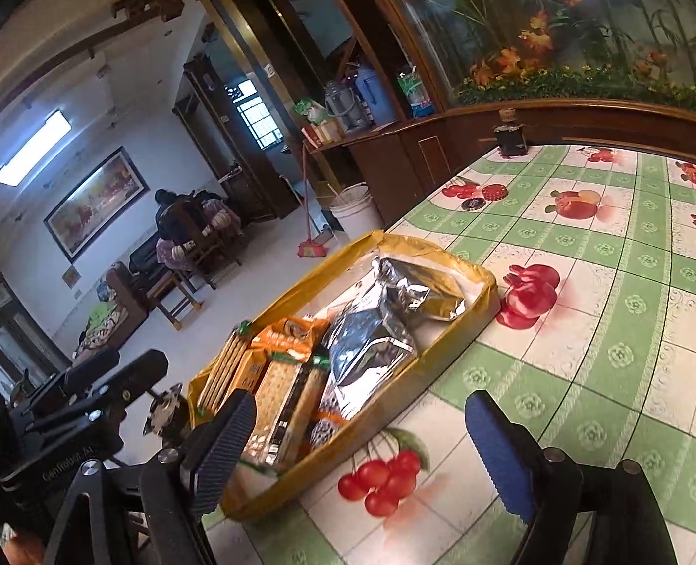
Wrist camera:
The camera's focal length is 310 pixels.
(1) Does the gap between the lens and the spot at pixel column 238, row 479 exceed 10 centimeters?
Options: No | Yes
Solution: Yes
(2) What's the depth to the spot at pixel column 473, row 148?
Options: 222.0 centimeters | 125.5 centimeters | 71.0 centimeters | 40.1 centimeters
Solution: 125.5 centimeters
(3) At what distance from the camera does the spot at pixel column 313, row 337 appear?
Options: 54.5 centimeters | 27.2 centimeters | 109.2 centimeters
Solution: 27.2 centimeters
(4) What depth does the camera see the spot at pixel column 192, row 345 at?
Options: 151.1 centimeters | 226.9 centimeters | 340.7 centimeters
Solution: 226.9 centimeters
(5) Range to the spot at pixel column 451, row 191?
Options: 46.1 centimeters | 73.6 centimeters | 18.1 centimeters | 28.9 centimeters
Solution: 46.1 centimeters
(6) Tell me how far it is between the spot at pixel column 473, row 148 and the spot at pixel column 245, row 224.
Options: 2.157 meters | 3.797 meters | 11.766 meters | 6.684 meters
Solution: 3.797 meters
